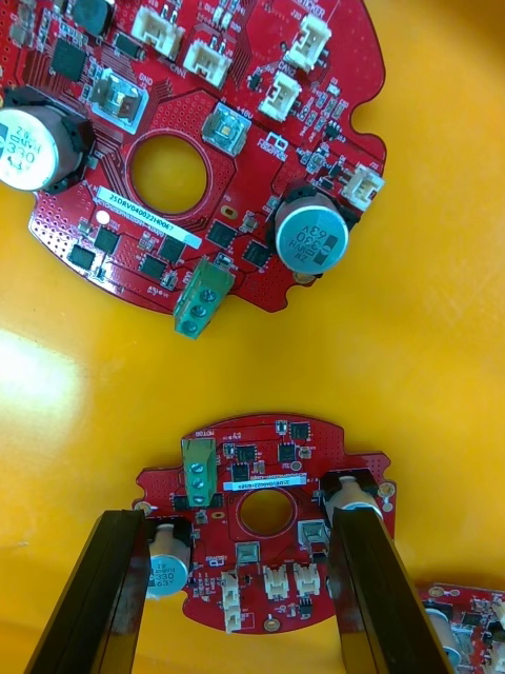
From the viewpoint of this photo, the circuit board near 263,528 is 149 mm away.
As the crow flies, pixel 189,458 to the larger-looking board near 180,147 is 87 mm.
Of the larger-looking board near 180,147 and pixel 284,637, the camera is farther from pixel 284,637.
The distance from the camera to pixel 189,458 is 125 mm.
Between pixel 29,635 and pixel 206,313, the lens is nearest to pixel 206,313.
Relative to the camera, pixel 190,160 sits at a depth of 103 mm.
